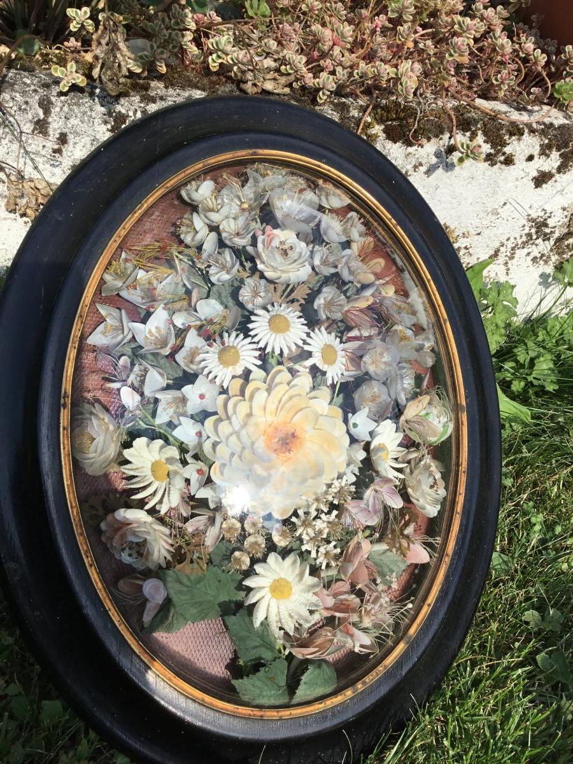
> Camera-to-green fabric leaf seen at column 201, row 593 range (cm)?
About 66.0 cm.
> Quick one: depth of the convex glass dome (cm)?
About 68.5 cm.
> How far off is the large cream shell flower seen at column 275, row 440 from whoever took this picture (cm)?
About 68.8 cm.
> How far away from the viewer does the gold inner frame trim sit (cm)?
About 77.0 cm.
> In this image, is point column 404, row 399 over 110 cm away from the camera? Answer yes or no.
No.
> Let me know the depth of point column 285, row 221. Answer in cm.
About 74.1 cm.
